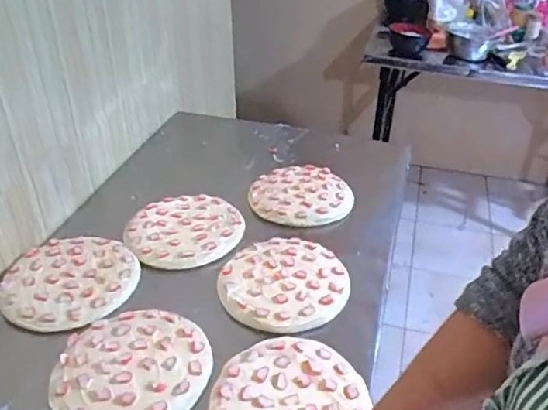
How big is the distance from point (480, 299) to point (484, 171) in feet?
7.44

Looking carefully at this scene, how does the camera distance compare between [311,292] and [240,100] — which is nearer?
[311,292]

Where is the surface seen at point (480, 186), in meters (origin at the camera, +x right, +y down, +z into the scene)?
(0.967, -0.085, 2.442)

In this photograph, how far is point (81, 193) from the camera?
1.03 m

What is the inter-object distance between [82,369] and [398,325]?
122.8 centimetres

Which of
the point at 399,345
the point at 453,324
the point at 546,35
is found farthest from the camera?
the point at 546,35

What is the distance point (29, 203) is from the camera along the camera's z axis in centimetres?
90.3

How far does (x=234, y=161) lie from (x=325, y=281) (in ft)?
1.43

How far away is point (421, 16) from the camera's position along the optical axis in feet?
6.39

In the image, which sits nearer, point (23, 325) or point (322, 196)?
point (23, 325)

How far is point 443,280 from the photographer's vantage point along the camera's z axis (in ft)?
6.33

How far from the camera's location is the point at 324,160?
1.24 m

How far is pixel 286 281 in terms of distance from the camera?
83.2 centimetres

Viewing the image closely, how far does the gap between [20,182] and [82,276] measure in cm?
18.0

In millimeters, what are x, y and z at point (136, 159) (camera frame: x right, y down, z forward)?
(-291, -97, 1150)

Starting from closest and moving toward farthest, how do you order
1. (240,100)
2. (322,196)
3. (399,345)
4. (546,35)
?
1. (322,196)
2. (399,345)
3. (546,35)
4. (240,100)

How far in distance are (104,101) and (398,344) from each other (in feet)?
3.72

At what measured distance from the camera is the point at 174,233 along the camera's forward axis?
947mm

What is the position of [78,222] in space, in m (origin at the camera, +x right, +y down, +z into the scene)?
(-0.362, 0.032, 1.011)

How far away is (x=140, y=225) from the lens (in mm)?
958

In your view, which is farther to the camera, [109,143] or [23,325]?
[109,143]

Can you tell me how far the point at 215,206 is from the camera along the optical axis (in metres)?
1.01

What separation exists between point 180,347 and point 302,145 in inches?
25.71
